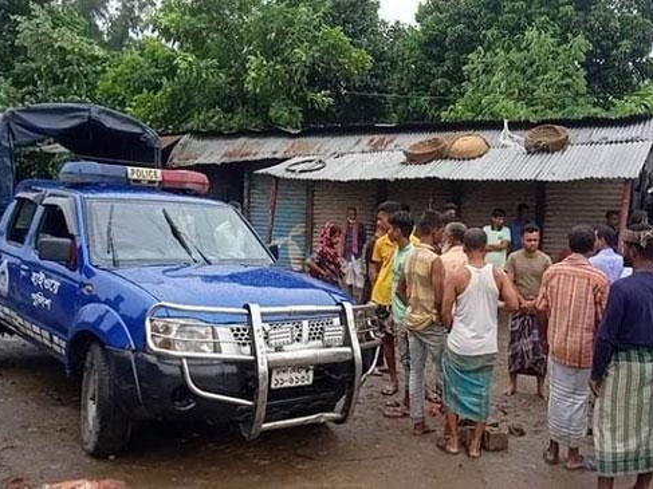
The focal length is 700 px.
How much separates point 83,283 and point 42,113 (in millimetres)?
3626

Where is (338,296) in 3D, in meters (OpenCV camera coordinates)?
(0.09, 0.36, 4.90)

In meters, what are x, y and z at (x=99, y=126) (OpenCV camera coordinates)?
(-2.59, -1.35, 8.23)

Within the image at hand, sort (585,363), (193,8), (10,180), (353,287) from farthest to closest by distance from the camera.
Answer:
1. (193,8)
2. (353,287)
3. (10,180)
4. (585,363)

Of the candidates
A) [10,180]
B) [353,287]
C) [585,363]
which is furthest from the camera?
[353,287]

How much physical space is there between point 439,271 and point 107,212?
2548mm

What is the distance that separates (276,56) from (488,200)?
8.03 meters

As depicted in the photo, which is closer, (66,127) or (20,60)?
(66,127)

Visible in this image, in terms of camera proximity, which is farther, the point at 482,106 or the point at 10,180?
the point at 482,106

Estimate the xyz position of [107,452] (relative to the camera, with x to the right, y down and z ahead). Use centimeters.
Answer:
(-142, 135, 466)

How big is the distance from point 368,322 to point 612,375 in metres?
1.71

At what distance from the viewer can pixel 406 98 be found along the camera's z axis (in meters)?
21.6

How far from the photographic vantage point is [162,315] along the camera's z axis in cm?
420

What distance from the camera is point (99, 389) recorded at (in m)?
4.49

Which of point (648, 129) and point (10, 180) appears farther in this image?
point (648, 129)

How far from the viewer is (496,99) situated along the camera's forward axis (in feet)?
57.7

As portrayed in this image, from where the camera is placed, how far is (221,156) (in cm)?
1412

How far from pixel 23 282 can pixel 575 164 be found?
22.9ft

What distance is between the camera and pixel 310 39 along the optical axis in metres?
17.3

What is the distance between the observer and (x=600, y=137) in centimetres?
1051

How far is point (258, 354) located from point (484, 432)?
1987mm

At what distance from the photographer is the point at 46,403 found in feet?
19.6

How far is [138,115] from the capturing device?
17.5m
